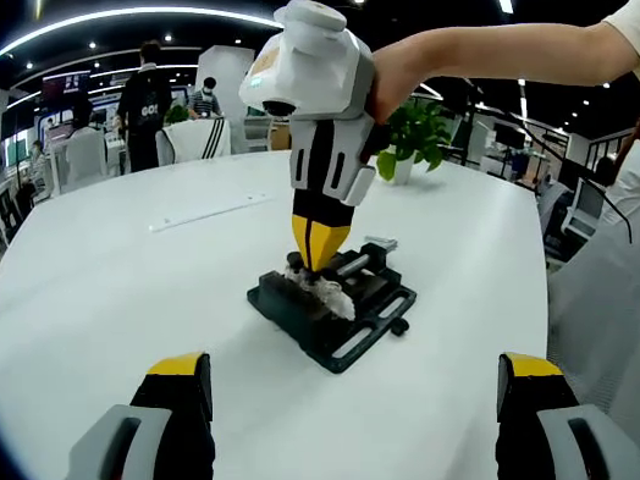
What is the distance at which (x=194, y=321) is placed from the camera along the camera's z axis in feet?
0.77

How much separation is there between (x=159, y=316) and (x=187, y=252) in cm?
13.7

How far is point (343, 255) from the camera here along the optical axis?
333mm

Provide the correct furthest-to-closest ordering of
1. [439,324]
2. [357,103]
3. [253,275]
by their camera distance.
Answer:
1. [253,275]
2. [439,324]
3. [357,103]

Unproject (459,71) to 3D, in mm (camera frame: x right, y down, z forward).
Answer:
(109, -141, 156)

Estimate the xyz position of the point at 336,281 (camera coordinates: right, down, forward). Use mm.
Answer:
(16, 40, 250)

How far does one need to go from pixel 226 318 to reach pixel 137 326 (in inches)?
4.12

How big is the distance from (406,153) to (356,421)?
746 mm

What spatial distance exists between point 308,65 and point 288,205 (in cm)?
42.9

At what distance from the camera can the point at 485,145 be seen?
436.1cm

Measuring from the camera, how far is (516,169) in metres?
3.82

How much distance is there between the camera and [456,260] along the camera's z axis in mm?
386

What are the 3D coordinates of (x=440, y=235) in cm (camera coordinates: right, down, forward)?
(23.9, -1.1, 47.9)

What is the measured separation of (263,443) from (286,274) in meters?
0.15

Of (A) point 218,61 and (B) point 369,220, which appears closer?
(B) point 369,220

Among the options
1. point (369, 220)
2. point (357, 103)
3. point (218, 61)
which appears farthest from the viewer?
point (218, 61)

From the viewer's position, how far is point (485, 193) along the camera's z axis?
928 mm

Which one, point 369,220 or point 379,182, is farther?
point 379,182

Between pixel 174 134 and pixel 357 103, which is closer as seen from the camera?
pixel 357 103

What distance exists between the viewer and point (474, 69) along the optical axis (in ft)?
0.49

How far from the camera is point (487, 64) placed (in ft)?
0.46

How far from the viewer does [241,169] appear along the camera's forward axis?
0.85 m

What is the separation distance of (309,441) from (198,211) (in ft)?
1.52
